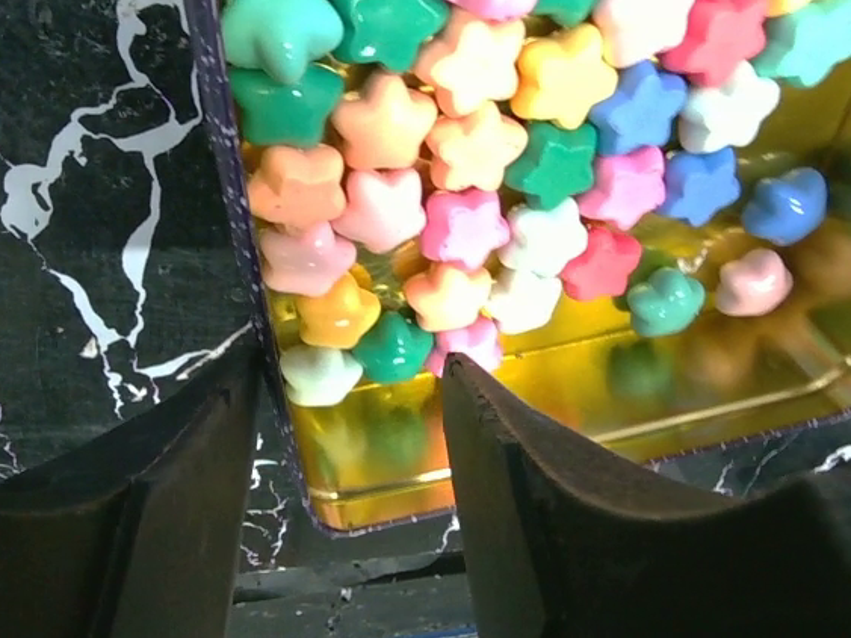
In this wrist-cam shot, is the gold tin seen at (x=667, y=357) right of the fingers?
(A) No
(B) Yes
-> B
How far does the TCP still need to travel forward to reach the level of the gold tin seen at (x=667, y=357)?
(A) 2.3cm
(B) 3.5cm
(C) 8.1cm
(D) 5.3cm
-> B
